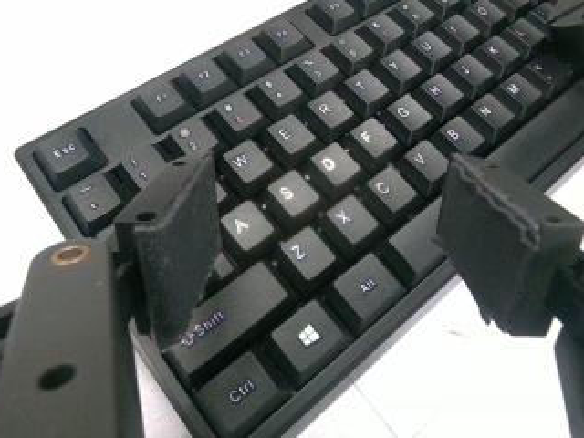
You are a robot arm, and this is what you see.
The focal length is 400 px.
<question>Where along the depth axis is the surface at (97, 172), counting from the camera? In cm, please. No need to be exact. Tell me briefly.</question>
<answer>Along the camera's viewing axis, the surface at (97, 172) is 14 cm out.</answer>
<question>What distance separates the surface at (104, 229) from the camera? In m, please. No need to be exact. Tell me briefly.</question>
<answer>The z-distance from the camera to the surface at (104, 229) is 0.13 m.</answer>
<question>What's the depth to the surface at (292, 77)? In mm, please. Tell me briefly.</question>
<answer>The camera is separated from the surface at (292, 77) by 159 mm.</answer>
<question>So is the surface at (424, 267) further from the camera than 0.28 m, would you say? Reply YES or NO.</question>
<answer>NO</answer>
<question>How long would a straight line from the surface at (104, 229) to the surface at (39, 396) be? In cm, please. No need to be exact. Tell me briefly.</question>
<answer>As the crow flies, the surface at (104, 229) to the surface at (39, 396) is 9 cm.</answer>
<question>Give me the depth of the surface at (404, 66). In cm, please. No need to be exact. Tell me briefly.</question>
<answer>Relative to the camera, the surface at (404, 66) sits at a depth of 16 cm.</answer>
